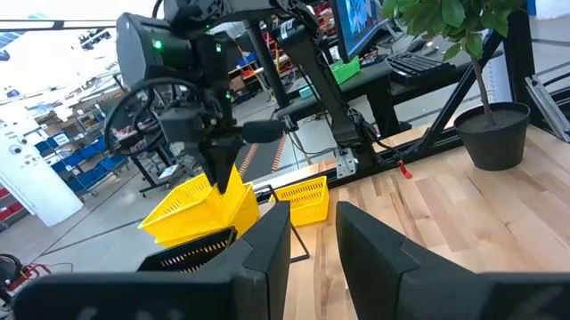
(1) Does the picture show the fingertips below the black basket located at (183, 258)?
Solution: no
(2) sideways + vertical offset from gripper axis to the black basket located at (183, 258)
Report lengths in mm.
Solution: left 165 millimeters; down 222 millimeters
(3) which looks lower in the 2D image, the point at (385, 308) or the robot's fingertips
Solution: the point at (385, 308)
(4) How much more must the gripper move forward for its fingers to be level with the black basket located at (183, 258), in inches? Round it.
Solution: 10 inches
